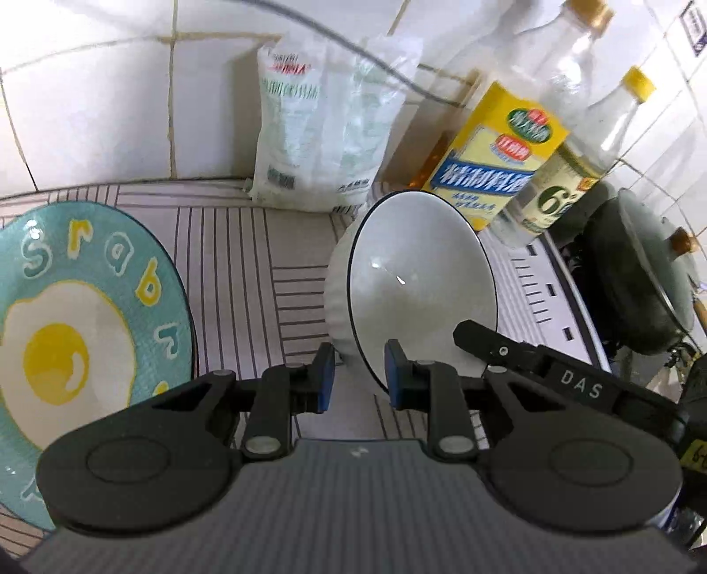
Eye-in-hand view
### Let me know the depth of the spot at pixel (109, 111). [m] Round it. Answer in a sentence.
Along the camera's viewing axis, the spot at pixel (109, 111) is 0.17 metres out.

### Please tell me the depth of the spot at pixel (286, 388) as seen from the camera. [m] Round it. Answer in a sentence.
Measured from the camera, the spot at pixel (286, 388) is 0.08 metres away.

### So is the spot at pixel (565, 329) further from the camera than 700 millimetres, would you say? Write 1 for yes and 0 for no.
0

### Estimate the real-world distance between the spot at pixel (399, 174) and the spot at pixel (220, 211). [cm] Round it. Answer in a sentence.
The vector from the spot at pixel (399, 174) to the spot at pixel (220, 211) has a length of 18 centimetres.

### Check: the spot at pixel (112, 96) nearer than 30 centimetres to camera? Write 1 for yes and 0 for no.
1

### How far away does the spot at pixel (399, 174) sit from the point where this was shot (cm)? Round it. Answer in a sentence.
From the viewpoint of this photo, the spot at pixel (399, 174) is 33 centimetres away.

